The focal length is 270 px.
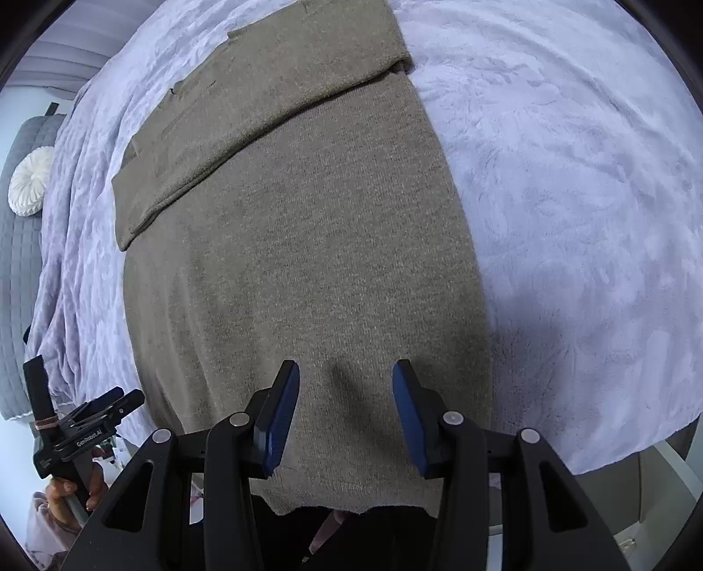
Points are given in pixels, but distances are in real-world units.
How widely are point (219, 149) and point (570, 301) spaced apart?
10.74 inches

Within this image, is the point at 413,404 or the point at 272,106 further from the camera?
the point at 272,106

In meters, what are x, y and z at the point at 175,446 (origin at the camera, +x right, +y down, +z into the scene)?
(-0.052, 0.045, 0.061)

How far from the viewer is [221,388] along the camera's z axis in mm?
184

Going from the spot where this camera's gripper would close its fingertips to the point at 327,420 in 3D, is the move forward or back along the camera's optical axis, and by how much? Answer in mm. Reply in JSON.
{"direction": "forward", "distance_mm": 25}

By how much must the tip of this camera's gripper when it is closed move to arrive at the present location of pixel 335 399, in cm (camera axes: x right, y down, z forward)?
(-0.7, 2.3, 2.3)

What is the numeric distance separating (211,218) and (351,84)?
151 mm

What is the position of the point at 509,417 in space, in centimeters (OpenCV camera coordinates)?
(8.6, 6.2, 11.3)

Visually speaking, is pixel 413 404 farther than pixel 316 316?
No

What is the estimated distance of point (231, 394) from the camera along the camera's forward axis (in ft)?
0.595

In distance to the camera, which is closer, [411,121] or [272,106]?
[411,121]

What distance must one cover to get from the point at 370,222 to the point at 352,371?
0.086 meters

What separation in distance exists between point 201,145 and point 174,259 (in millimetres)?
116

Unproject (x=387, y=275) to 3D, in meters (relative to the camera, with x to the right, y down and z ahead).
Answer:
(0.023, -0.013, 0.146)

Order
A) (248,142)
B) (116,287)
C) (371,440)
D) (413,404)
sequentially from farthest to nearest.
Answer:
(116,287) > (248,142) > (371,440) > (413,404)

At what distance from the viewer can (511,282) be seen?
117mm

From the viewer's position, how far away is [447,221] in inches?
5.21

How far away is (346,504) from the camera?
15.5 cm

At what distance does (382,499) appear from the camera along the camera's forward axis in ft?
0.470

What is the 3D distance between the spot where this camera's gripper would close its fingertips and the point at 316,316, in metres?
0.043

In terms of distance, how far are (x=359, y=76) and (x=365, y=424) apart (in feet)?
0.757

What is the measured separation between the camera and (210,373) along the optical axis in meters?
0.189

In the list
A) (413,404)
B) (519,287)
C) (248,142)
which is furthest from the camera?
(248,142)

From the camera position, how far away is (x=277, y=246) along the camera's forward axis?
0.172 metres

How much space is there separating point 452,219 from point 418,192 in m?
0.025

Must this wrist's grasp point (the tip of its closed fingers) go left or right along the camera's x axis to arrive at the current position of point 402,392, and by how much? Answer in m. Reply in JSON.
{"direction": "right", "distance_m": 0.021}

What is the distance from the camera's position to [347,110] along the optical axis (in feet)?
0.514
